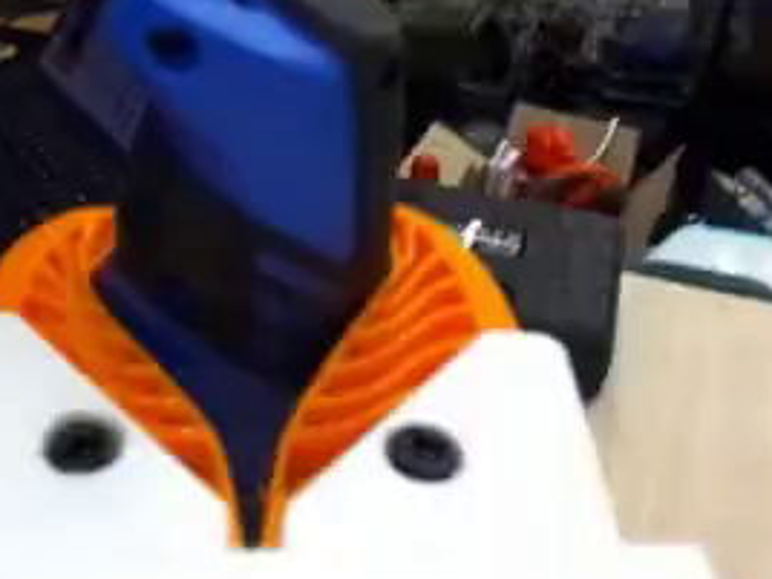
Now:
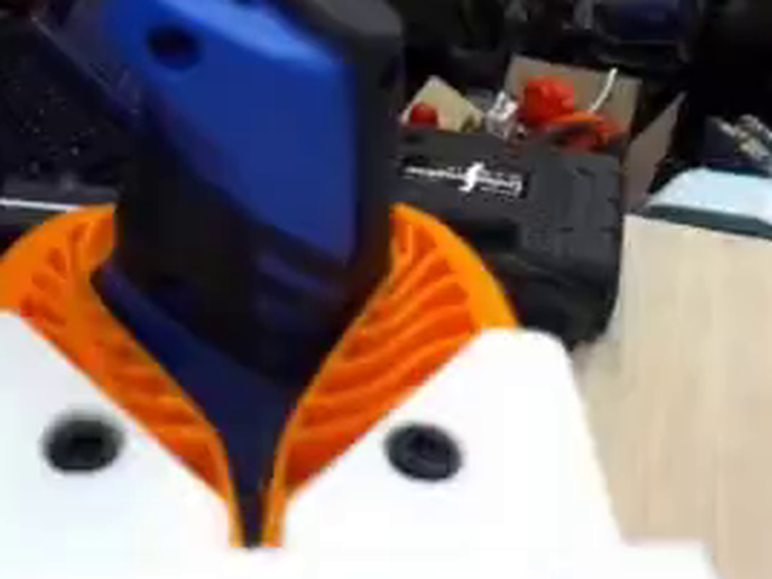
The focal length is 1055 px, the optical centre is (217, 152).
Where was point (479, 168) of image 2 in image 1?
[477, 225]
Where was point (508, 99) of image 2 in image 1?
[510, 146]
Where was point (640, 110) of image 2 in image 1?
[641, 160]
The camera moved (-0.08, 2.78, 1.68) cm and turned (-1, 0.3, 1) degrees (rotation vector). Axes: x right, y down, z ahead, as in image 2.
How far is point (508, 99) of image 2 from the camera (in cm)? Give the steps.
Same point in image 1: (510, 146)
Lens distortion: small
Corrected for the turn = (510, 146) rotated by (1, -0.3, -1) degrees = (504, 123)
Parallax in y = 123 - 99 = 24 px
Pixels from centre = 123 - 152 = -29 px
Depth = (focal length · move down - pixels from centre · move ahead) / parallax = (1055 · 2.78 - (-29) · 1.68) / 24 = (2932.9 - (-48.72)) / 24 = 2981.62 / 24 = 124.2 cm
